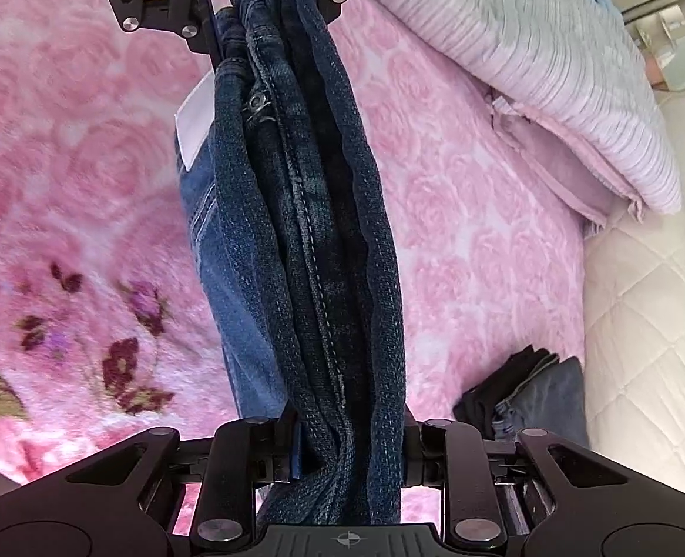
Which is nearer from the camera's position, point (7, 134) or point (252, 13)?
point (252, 13)

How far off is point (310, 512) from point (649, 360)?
0.937 metres

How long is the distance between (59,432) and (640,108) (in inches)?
42.08

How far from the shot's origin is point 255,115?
109 mm

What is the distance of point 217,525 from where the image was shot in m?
0.057

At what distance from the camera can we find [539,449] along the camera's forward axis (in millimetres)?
78

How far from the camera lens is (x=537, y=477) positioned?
0.229 ft

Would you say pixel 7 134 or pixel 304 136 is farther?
pixel 7 134

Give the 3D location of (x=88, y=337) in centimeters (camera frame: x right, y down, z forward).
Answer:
(-19.5, 4.3, 29.4)

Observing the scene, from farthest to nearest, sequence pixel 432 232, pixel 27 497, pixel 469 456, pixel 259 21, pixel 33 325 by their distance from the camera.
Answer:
pixel 432 232 > pixel 33 325 > pixel 259 21 > pixel 469 456 > pixel 27 497

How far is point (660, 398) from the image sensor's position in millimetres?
690

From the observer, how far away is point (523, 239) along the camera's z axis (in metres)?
0.717

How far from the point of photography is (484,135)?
0.729 metres

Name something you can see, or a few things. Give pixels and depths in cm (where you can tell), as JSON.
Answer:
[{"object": "jeans", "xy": [314, 219], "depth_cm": 10.1}, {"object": "white label", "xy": [192, 123]}]

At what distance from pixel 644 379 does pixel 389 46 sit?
811 mm

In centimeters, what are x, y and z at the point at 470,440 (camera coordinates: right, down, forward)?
(2.7, 3.4, 8.6)

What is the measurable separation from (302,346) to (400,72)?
2.159 feet

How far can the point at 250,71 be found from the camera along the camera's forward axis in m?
0.115
